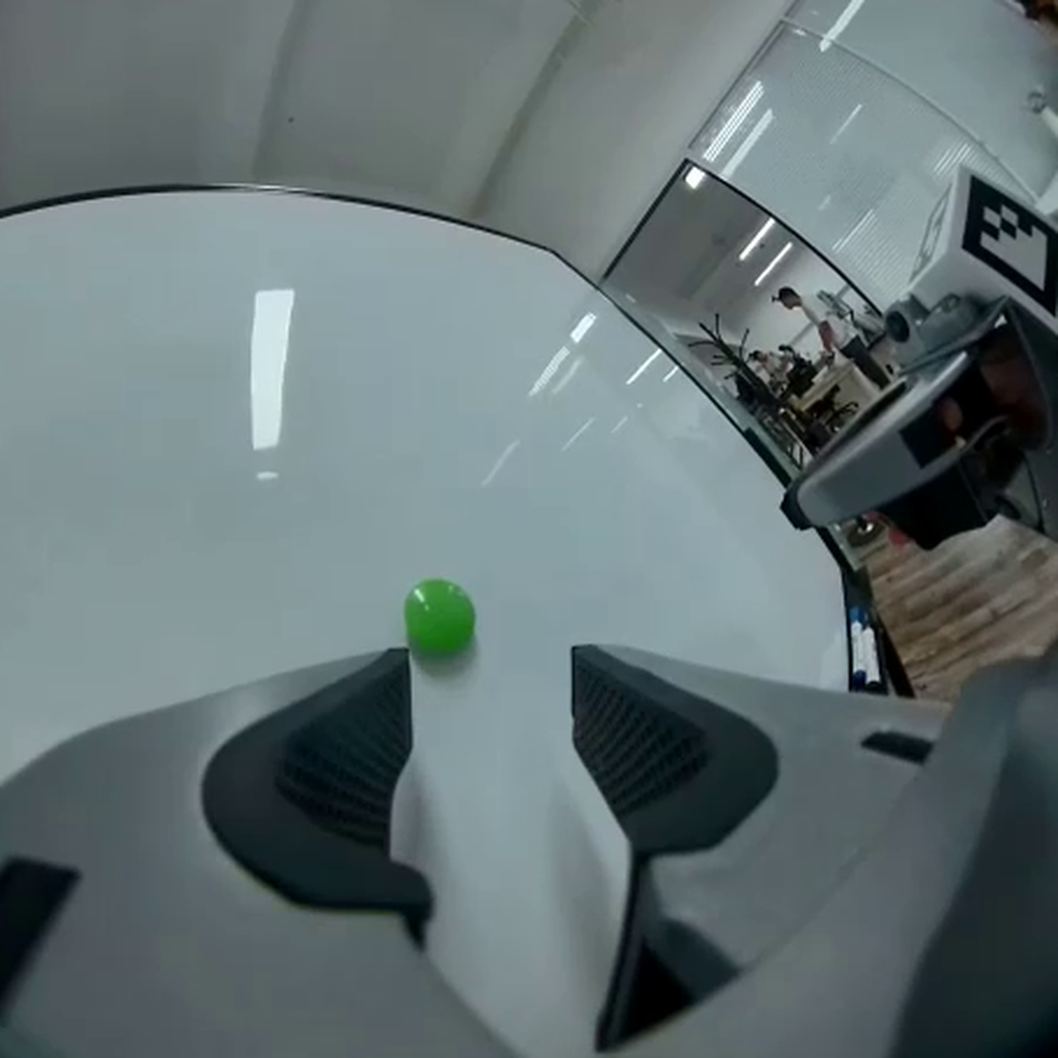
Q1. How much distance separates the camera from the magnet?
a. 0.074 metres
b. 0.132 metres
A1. b.

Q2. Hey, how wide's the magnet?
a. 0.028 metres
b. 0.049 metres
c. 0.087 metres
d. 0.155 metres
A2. a.

